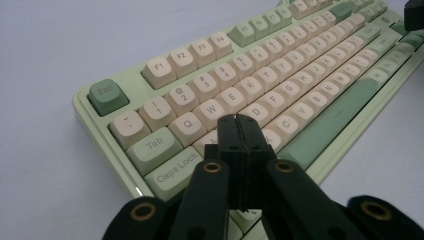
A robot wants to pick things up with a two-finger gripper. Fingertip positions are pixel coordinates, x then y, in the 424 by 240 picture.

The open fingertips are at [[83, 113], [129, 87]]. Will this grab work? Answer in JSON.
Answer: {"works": true}

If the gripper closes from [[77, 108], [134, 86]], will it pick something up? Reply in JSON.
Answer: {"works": true}

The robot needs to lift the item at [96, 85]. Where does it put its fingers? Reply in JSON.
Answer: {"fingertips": [[73, 109], [140, 87]]}

